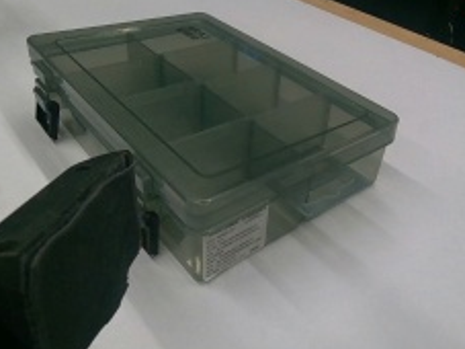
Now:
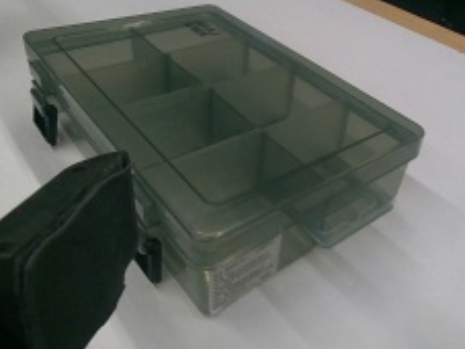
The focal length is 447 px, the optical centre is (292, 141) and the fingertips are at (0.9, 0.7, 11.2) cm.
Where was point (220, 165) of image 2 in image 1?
[212, 145]
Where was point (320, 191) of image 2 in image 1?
[302, 169]
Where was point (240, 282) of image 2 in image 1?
[231, 251]
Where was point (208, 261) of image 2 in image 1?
[201, 225]
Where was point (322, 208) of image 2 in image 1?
[305, 184]
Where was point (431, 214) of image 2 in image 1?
[408, 197]
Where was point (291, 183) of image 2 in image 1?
[276, 160]
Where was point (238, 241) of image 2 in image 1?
[229, 207]
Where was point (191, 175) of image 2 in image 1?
[186, 154]
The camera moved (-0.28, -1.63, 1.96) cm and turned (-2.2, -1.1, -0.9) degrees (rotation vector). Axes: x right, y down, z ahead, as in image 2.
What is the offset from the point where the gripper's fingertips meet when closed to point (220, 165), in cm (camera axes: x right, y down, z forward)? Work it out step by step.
Same point in image 1: (212, 145)
Lens distortion: small
With the camera's turn undone = (212, 145) rotated by (2.2, 1.1, 0.9) degrees = (221, 127)
Parallax in y = 127 - 165 = -38 px
Pixels from centre = 127 - 141 = -14 px
Depth = (focal length × move down - pixels from centre × move ahead) / parallax = (447 × (-1.63) - (-14) × 1.96) / (-38) = (-728.61 - (-27.44)) / (-38) = -701.17 / (-38) = 18.5 cm
Right of the camera = (x - centre x) × depth / focal length = (220 - 292) × 18.5 / 447 = -3.0 cm
Down from the camera = (y - centre y) × depth / focal length = (165 - 141) × 18.5 / 447 = 1.0 cm
From the fingertips = (right, down, depth) - fingertips = (-3.0, 1.0, 18.5) - (0.9, 0.7, 11.2) = (-3.9, 0.3, 7.3) cm
Would the fingertips close on that exact spot? no
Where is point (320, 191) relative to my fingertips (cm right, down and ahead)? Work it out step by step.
Same point in image 1: (302, 169)
Lens distortion: small
With the camera's turn undone = (302, 169) rotated by (2.2, 1.1, 0.9) degrees = (310, 152)
Parallax in y = 152 - 191 = -39 px
Pixels from centre = 152 - 141 = 11 px
Depth = (focal length × move down - pixels from centre × move ahead) / parallax = (447 × (-1.63) - 11 × 1.96) / (-39) = (-728.61 - 21.56) / (-39) = -750.17 / (-39) = 19.2 cm
Right of the camera = (x - centre x) × depth / focal length = (320 - 292) × 19.2 / 447 = 1.2 cm
Down from the camera = (y - centre y) × depth / focal length = (191 - 141) × 19.2 / 447 = 2.1 cm
From the fingertips = (right, down, depth) - fingertips = (1.2, 2.1, 19.2) - (0.9, 0.7, 11.2) = (0.3, 1.4, 8.0) cm
Would the fingertips close on that exact spot? no
